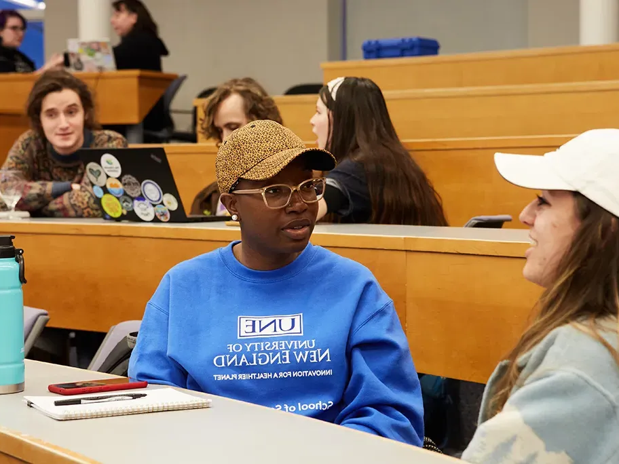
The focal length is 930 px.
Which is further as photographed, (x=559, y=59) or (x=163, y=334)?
(x=559, y=59)

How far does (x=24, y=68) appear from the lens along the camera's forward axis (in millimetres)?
7892

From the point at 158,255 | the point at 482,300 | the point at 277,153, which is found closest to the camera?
the point at 277,153

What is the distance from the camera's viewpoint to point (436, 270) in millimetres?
2449

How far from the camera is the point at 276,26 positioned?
31.0 ft

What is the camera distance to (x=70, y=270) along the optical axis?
128 inches

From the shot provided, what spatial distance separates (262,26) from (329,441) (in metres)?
8.63

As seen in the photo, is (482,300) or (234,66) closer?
(482,300)

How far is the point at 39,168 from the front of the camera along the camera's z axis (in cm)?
396

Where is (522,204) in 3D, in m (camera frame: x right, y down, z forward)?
(0.84, -0.11, 3.63)

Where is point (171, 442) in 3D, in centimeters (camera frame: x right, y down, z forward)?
(-19, 28, 126)

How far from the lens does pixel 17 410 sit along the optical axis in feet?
4.75

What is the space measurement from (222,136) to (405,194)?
1.01m

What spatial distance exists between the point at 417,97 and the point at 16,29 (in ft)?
15.9

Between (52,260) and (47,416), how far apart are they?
1954 mm

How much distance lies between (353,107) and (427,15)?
5.91m

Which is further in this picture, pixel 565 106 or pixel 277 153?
pixel 565 106

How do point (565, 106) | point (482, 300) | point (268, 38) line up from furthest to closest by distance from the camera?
point (268, 38), point (565, 106), point (482, 300)

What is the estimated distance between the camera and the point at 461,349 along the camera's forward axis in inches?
95.3

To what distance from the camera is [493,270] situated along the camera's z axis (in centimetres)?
234

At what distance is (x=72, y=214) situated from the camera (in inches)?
147

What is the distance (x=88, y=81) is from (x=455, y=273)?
5.01 meters

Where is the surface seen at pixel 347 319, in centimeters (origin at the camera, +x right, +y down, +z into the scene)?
(7, 16, 171)
